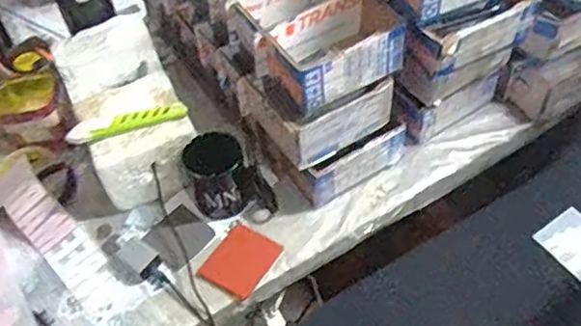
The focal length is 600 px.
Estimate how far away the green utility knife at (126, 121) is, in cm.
81.1
